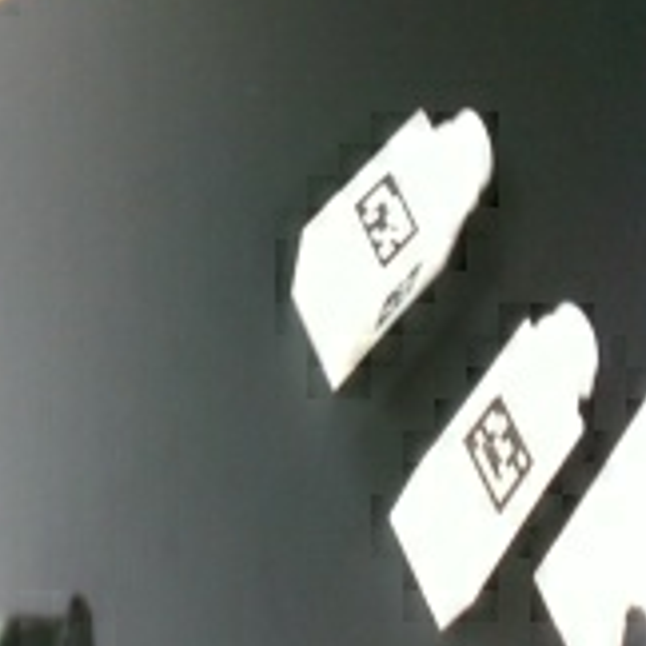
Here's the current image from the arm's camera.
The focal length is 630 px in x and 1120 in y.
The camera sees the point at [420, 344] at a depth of 10.8 inches.
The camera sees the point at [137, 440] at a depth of 9.4 inches.
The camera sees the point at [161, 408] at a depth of 9.6 inches.
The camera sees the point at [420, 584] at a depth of 9.6 inches.
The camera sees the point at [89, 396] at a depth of 9.4 inches.
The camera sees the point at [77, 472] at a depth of 9.1 inches.
